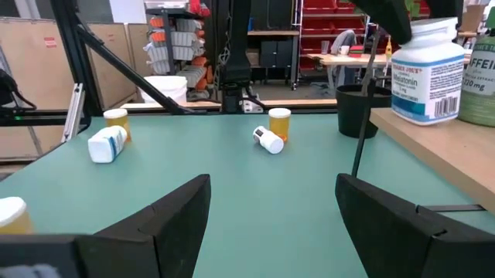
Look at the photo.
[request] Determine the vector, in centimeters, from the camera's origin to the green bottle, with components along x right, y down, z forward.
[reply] (20.0, -2.7, 21.7)
